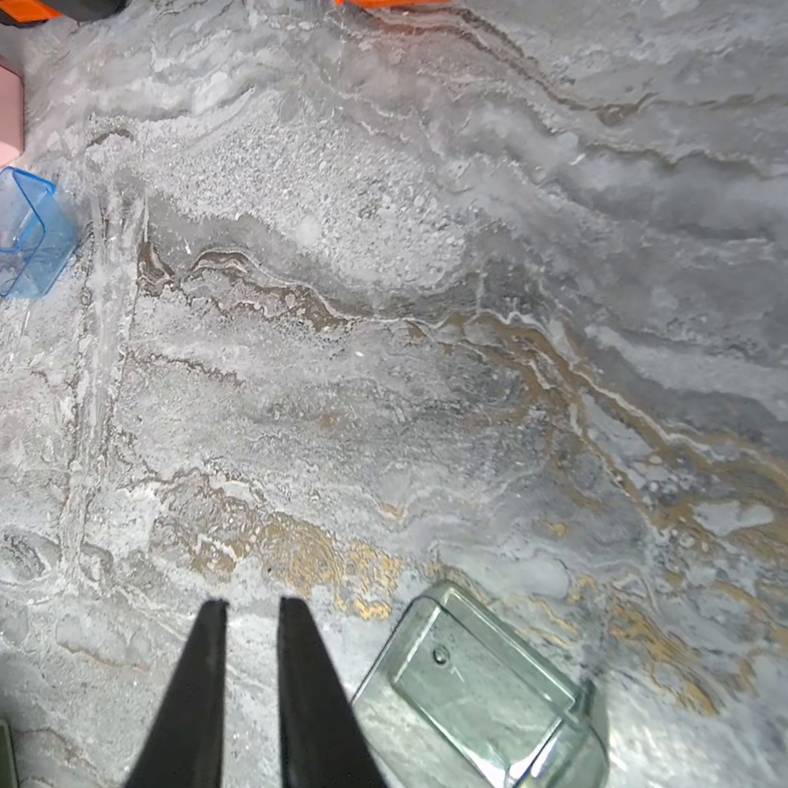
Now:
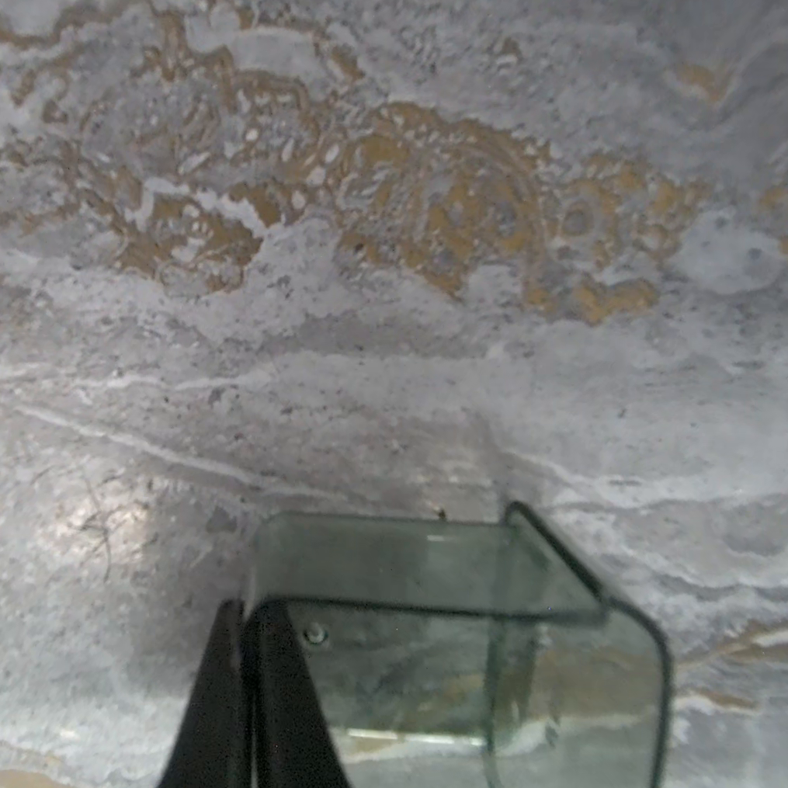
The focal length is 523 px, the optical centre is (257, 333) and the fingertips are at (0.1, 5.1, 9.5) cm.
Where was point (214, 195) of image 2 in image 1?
[220, 543]
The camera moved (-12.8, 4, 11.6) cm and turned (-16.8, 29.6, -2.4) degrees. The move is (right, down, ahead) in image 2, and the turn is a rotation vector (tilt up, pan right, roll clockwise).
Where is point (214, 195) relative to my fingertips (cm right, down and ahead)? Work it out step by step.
Match in image 1: (220, 543)
Lens distortion: small
Corrected for the turn = (220, 543) rotated by (16.8, -29.6, 2.4) degrees = (-84, 391)
Shift in x = -84 − 214 = -298 px
Pixels from centre = -84 − 257 = -341 px
Depth = (focal length × move right − pixels from centre × move ahead) ÷ shift = (523 × (-12.8) − (-341) × 11.6) ÷ (-298) = (-6694.4 − (-3955.6)) ÷ (-298) = -2738.8 ÷ (-298) = 9.2 cm
Right of the camera = (x − centre x) × depth ÷ focal length = (214 − 257) × 9.2 ÷ 523 = -0.8 cm
Down from the camera = (y − centre y) × depth ÷ focal length = (195 − 333) × 9.2 ÷ 523 = -2.4 cm
From the fingertips = (right, down, depth) − fingertips = (-0.8, -2.4, 9.2) − (0.1, 5.1, 9.5) = (-0.9, -7.5, -0.3) cm
Is that point where the fingertips would close? no
